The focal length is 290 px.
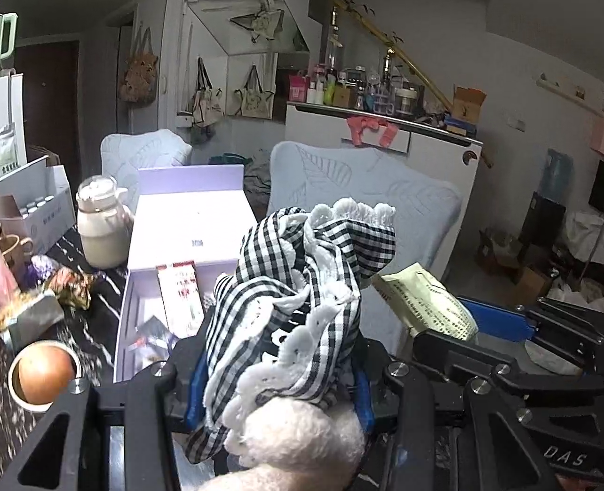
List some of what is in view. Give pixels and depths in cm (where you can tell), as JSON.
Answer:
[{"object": "white jar", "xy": [101, 226], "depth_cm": 39.8}, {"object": "open lilac box", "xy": [184, 255], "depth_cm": 41.2}, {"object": "onion", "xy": [43, 372]}]

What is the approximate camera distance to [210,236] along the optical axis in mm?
460

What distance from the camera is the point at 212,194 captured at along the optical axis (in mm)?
572

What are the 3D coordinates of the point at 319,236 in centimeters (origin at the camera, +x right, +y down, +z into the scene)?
(0.6, -0.3, 9.5)

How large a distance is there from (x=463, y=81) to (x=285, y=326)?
2.162 m

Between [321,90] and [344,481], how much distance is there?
182.4 cm

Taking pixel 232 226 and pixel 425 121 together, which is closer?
pixel 232 226

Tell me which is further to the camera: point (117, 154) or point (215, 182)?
point (117, 154)

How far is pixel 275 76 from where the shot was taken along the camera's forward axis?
244.0cm

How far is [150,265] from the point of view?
38.0 cm

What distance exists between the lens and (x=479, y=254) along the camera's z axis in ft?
7.153

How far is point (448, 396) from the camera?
7.0 centimetres

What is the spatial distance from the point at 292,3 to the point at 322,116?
77.7cm

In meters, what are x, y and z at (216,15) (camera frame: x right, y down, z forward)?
(-0.617, -1.780, 1.629)

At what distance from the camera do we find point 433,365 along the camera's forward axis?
0.120 metres

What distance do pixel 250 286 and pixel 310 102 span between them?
5.792ft

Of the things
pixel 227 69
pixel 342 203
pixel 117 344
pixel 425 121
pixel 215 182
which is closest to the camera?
pixel 342 203

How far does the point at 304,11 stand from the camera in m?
1.418
